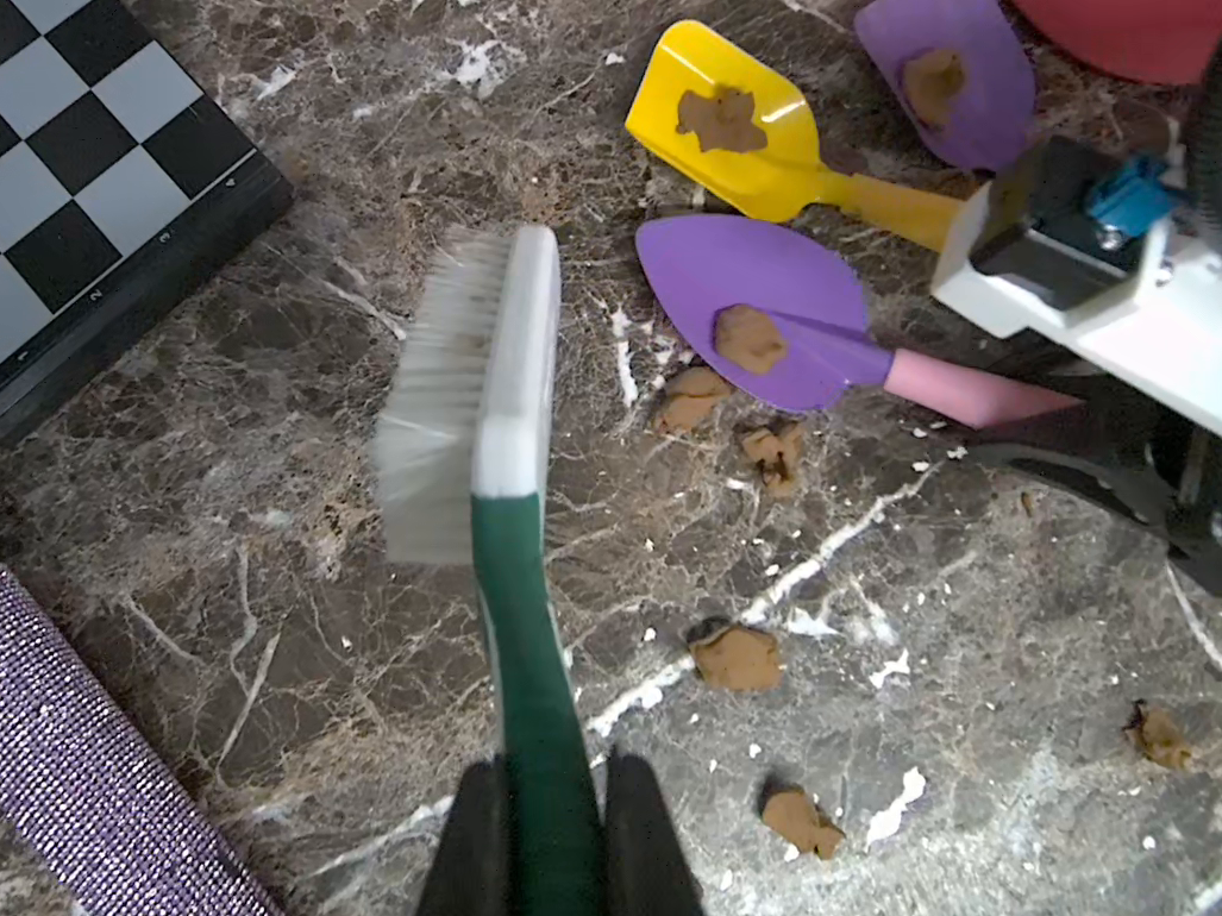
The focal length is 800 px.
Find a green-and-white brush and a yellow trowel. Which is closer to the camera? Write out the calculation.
Green-and-white brush: pixel (467, 413), depth: about 13.1 cm
Yellow trowel: pixel (744, 145), depth: about 35.2 cm
Compare the depths: 13.1 < 35.2
Closer to the camera: green-and-white brush
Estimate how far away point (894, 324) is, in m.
0.346
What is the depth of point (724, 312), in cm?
31.9
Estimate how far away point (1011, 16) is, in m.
0.395
